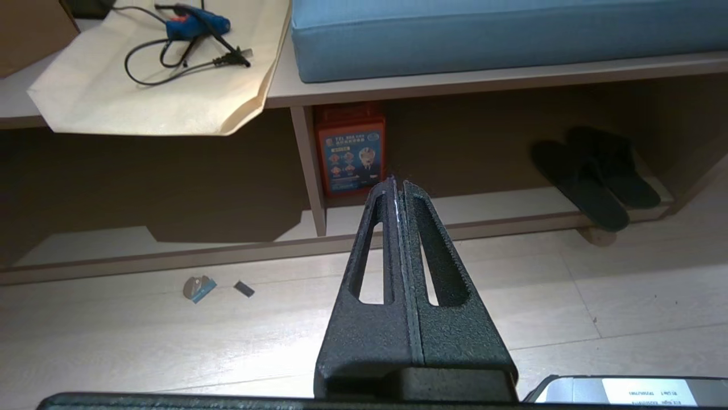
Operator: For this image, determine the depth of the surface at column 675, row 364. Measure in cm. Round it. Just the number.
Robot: 69
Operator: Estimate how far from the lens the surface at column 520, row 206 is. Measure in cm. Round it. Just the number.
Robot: 83
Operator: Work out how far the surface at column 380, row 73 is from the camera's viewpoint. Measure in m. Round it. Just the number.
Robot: 0.52
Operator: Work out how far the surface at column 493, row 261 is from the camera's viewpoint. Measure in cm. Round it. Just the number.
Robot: 83
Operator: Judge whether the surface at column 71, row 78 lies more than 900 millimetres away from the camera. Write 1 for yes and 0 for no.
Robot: 0
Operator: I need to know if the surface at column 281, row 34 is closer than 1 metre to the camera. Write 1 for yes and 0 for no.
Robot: 1
